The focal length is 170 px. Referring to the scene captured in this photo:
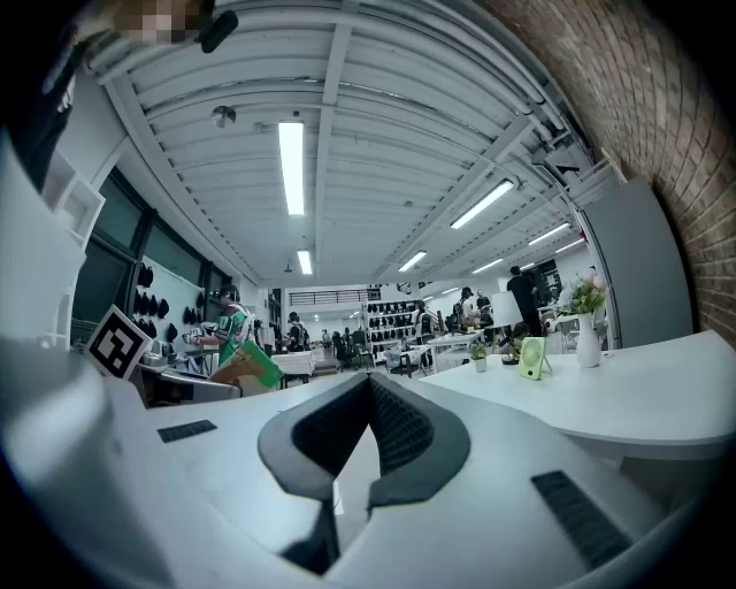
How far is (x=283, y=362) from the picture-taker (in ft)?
8.944

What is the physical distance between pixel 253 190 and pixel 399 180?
1.969 meters

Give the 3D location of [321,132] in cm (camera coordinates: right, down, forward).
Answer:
(-41.9, -138.2, 119.1)

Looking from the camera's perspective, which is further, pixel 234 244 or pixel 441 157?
pixel 234 244

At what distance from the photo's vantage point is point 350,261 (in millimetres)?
4644

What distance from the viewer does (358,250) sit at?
159.60 inches

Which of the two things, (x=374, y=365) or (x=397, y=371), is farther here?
(x=374, y=365)

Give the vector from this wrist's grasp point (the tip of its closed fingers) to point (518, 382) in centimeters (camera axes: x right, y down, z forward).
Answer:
(57.5, 30.1, 38.7)

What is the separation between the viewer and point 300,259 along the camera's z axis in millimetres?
3258

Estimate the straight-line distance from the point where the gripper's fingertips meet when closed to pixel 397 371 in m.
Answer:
2.881

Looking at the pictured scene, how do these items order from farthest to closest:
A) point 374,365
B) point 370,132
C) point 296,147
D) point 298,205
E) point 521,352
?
point 374,365, point 298,205, point 370,132, point 296,147, point 521,352

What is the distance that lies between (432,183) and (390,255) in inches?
98.75

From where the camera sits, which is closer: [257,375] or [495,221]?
[257,375]

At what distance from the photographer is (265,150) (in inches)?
54.22

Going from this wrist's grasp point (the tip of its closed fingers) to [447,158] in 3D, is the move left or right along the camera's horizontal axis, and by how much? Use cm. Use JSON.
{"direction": "right", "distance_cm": 99.2}

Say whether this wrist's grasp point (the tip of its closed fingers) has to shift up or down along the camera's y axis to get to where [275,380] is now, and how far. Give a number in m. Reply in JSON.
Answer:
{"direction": "down", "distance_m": 0.078}

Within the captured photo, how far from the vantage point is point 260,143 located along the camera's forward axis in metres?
1.284

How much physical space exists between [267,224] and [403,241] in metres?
2.790

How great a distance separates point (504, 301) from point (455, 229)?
324.8 centimetres

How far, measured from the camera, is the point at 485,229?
3.500 metres

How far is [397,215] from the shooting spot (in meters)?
2.912

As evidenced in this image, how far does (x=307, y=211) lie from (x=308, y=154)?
1010 millimetres

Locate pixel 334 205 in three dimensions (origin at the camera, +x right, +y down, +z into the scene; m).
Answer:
(-0.533, -1.290, 2.473)

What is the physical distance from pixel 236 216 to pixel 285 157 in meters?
1.716

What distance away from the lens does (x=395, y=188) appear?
224.9cm

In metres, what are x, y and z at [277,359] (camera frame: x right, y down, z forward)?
(-1.613, 1.234, 2.744)

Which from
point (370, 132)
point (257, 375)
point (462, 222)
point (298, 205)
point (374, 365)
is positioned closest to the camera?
point (257, 375)
